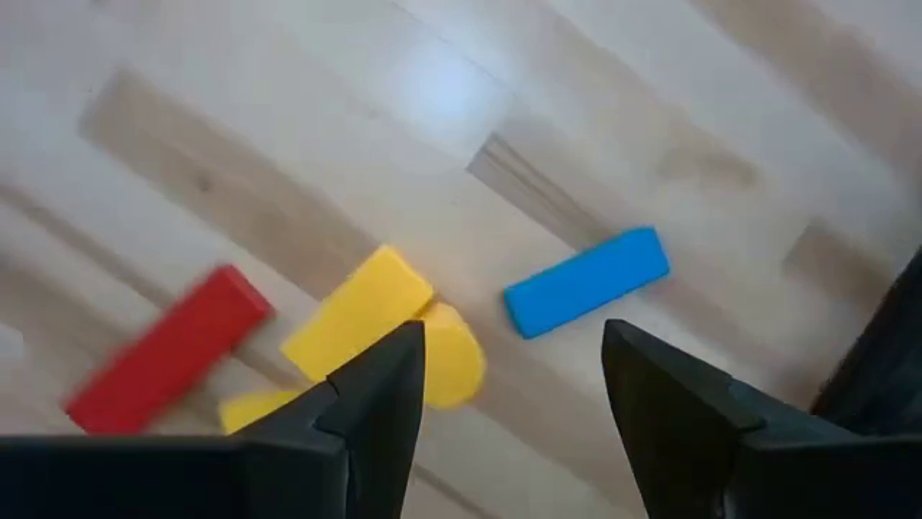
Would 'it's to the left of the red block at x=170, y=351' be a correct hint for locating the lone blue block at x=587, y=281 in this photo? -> no
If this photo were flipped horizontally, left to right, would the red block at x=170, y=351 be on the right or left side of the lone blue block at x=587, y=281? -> right
